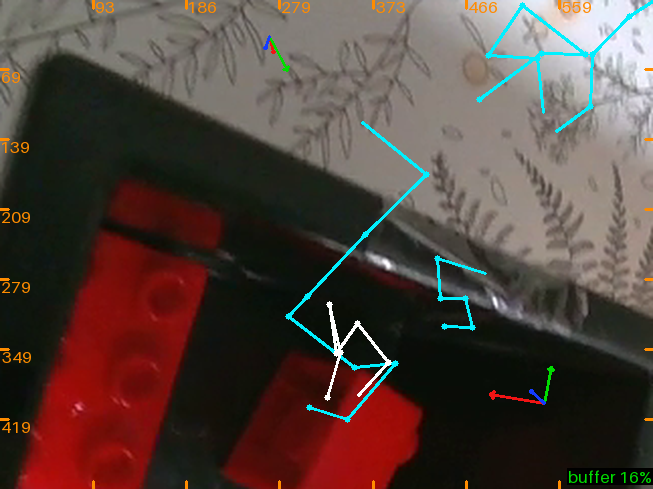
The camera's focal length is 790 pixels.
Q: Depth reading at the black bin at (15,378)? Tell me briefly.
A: Roughly 0.081 m from the viewpoint.
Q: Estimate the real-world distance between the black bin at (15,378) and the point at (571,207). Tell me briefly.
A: Somewhere around 0.190 m.
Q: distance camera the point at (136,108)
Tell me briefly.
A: Around 0.087 m.
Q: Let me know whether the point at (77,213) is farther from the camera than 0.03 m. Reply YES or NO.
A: YES
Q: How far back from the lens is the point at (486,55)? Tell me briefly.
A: Close to 0.217 m.
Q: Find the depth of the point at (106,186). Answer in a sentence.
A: It's about 0.085 m away.
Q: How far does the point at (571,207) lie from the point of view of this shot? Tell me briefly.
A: Approximately 0.236 m.
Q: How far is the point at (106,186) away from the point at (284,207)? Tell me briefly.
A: 0.021 m
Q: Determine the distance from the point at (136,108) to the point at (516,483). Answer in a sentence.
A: It comes to 0.108 m.
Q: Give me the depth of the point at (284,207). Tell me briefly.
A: Close to 0.096 m.
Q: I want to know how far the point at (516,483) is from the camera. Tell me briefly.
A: Roughly 0.154 m from the viewpoint.
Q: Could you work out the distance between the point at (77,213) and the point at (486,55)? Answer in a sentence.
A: The distance is about 0.157 m.
